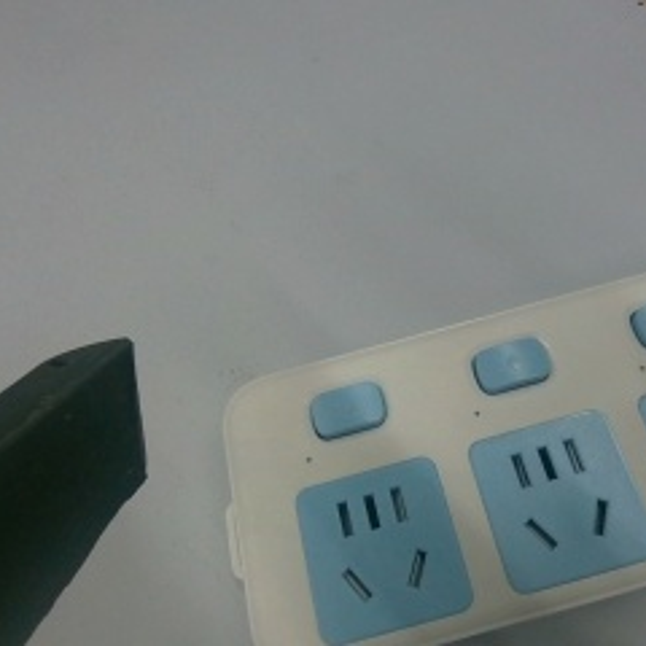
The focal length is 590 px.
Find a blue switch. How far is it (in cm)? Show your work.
Position in the image: (510, 364)
Edges: (474, 376), (546, 355)
Size in the image = √((546 - 474)² + (376 - 355)²) = 75 px
True size ≈ 1.9 cm
Distance = focal length · true size / size in the image = 590 · 1.9 / 75 = 14.9 cm
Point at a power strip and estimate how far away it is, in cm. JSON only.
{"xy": [558, 456], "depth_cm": 13.5}
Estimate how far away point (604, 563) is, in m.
0.124
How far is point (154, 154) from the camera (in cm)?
22.9
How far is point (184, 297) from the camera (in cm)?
19.9
